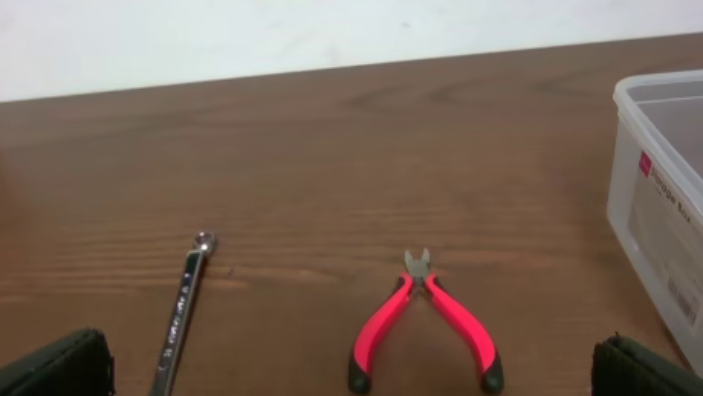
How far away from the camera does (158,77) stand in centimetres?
61.5

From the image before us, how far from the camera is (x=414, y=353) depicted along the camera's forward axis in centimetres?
27.9

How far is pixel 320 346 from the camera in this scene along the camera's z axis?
29.1 centimetres

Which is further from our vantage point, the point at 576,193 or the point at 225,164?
the point at 225,164

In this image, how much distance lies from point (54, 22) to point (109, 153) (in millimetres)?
204

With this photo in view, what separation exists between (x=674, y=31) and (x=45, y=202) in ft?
2.255

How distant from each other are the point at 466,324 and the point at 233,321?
0.470ft

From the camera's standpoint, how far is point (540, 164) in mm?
402

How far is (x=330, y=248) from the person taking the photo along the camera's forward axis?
355 millimetres

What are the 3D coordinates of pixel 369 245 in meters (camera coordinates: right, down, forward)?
(0.012, 0.033, 0.352)

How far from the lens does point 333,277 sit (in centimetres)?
33.2

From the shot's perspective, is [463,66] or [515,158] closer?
[515,158]

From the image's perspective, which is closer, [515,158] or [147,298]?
[147,298]

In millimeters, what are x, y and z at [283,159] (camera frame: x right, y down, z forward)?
(-62, -35, 456)

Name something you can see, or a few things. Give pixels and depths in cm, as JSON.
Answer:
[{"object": "pliers", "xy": [462, 323], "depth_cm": 27.8}, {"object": "wrench", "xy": [174, 344], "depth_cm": 30.0}]

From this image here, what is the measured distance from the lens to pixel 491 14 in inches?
21.82

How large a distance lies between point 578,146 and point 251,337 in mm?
304

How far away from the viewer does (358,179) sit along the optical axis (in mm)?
415
